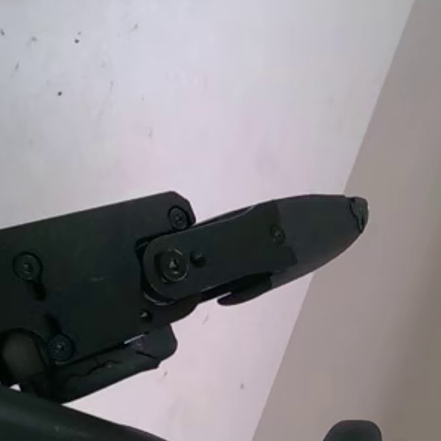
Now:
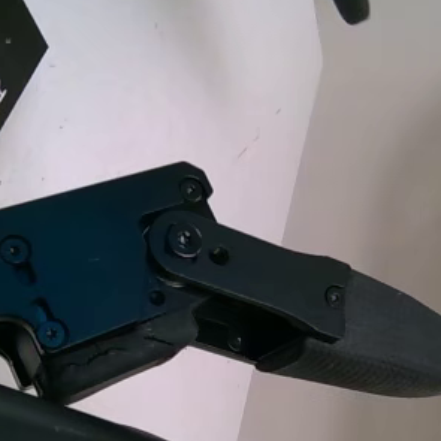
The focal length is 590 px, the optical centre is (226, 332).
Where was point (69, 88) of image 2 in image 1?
out of view
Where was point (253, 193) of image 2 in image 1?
[363, 17]
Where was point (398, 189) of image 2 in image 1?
out of view
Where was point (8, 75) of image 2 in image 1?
out of view
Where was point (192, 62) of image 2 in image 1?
out of view
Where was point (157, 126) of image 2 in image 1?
out of view
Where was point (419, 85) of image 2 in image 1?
out of view
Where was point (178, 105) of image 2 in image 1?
out of view
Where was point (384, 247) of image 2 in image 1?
out of view
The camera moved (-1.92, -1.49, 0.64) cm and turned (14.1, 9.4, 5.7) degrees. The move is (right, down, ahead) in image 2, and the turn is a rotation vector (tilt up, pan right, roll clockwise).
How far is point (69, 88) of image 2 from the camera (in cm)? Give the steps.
Match in image 1: out of view, so can't triangulate
Depth ≈ 33.3 cm
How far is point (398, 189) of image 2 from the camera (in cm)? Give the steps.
Match in image 1: out of view, so can't triangulate
Depth ≈ 81.5 cm
